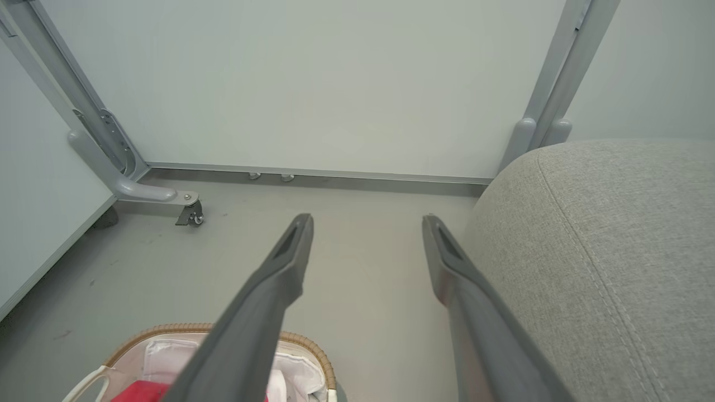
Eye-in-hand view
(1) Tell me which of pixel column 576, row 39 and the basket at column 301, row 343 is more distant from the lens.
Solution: Pixel column 576, row 39
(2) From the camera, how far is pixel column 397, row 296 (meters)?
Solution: ~0.496 meters
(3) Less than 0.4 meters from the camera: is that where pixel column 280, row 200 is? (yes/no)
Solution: No
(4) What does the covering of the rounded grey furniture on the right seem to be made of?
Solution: Woven fabric
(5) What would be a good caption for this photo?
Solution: Two gripper fingers reach out over a grey floor, with a basket below, white panels ahead and an upholstered seat to the right.
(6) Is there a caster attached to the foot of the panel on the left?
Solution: Yes, there is a small dark caster on the foot at the left.
